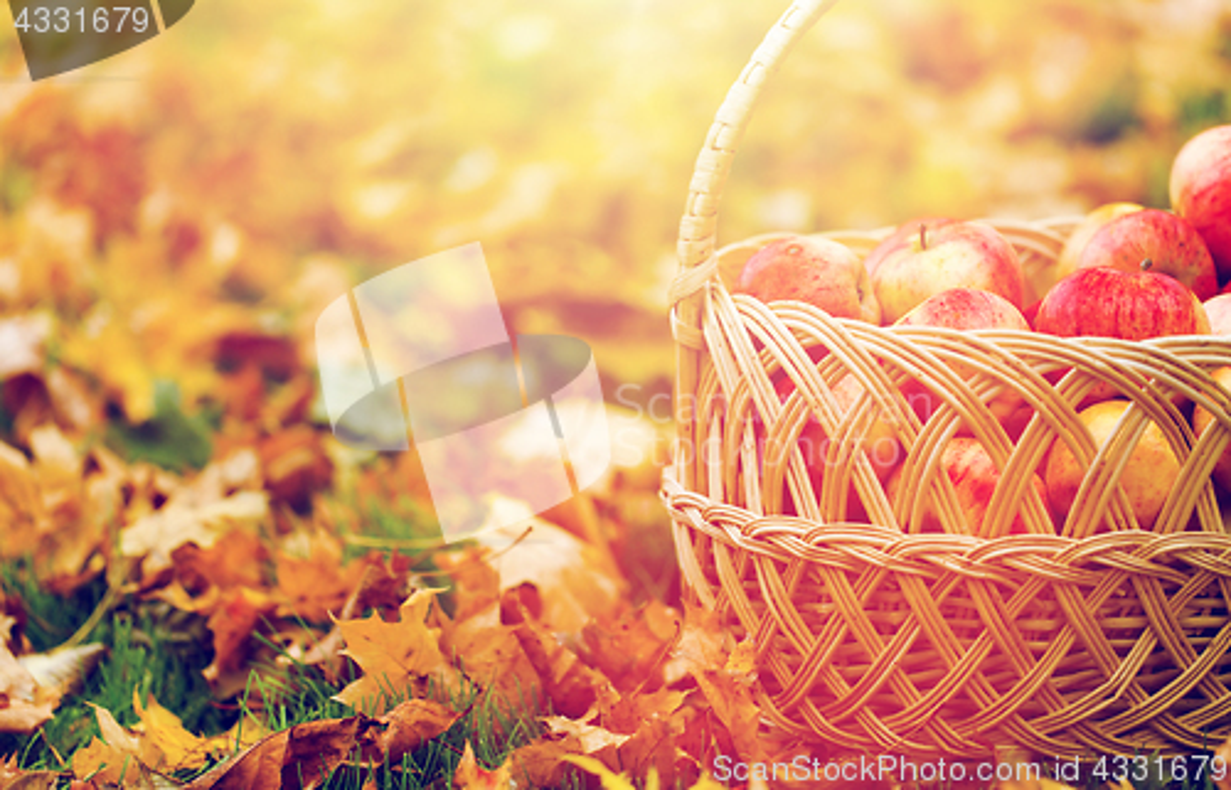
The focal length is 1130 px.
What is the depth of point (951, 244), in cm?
52.3
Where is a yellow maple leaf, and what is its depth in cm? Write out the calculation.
Location: (395, 655)
Edges: (350, 705), (439, 591)
Apparent size = √((439 − 350)² + (705 − 591)²) = 145 px
Actual size ≈ 6.2 cm
Distance from the camera = focal length × actual size / apparent size = 1130 × 6.2 / 145 = 48.3 cm
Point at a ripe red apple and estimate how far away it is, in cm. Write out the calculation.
Location: (1121, 306)
Edges: (1040, 306), (1205, 311)
Apparent size = √((1205 − 1040)² + (311 − 306)²) = 165 px
Actual size ≈ 6.7 cm
Distance from the camera = focal length × actual size / apparent size = 1130 × 6.7 / 165 = 45.9 cm
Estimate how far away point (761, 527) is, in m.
0.460
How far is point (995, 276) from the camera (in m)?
0.516
